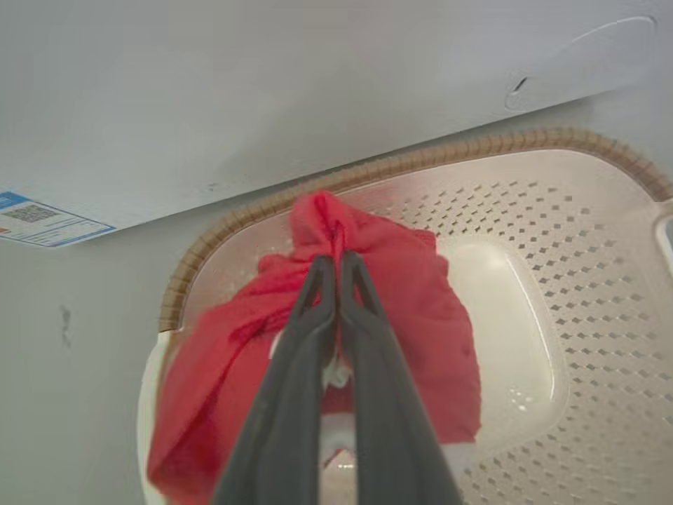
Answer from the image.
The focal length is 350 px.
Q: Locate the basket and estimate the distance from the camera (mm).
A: (601, 294), 266 millimetres
